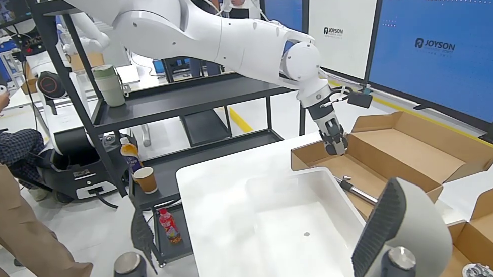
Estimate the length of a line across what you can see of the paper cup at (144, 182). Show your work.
Real span ≈ 11.7 cm
Edges: (142, 168), (147, 193)
Span in pixels = sqrt((147 - 142)^2 + (193 - 168)^2) = 25 px
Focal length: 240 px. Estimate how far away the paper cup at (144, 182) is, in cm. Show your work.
Distance = focal length * real span / span in pixels = 240 * 11.7 / 25 = 112.3 cm
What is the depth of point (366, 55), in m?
2.782
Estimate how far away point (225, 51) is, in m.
0.457
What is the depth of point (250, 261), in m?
0.466
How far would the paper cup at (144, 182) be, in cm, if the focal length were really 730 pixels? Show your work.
Distance = focal length * real span / span in pixels = 730 * 11.7 / 25 = 341.6 cm
